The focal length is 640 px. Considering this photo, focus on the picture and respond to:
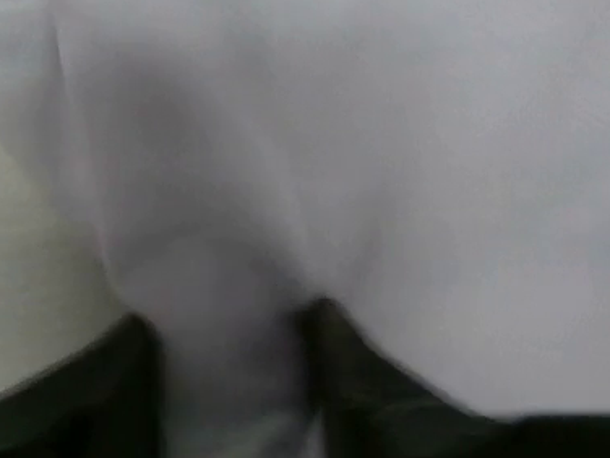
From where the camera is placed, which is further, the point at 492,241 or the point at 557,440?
the point at 492,241

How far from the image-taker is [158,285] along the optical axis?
140 mm

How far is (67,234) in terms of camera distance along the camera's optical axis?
13.9 cm

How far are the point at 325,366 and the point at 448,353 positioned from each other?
0.209 ft

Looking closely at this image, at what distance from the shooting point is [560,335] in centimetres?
16.9

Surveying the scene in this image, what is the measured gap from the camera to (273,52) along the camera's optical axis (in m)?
0.136

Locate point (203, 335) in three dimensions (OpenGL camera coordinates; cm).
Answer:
(-2.3, -2.4, -14.4)

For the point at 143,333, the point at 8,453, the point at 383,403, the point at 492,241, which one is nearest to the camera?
the point at 8,453

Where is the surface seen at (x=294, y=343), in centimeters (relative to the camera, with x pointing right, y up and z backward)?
(-0.3, -2.7, -15.2)

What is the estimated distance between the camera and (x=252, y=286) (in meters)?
0.143

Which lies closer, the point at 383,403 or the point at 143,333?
the point at 383,403

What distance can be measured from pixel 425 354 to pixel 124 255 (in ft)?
0.255

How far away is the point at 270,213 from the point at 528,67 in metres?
0.068

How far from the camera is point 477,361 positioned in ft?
0.540

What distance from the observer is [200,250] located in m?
0.139

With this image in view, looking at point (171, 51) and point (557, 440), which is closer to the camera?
point (557, 440)

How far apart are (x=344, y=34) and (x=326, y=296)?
57 millimetres

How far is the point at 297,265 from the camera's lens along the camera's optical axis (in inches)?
5.74

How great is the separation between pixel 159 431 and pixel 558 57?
12.3 cm

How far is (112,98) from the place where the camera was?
0.421ft

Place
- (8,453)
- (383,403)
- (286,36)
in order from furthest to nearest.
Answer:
(286,36) > (383,403) > (8,453)

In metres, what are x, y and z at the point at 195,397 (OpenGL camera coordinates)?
(-0.026, -0.040, -0.149)
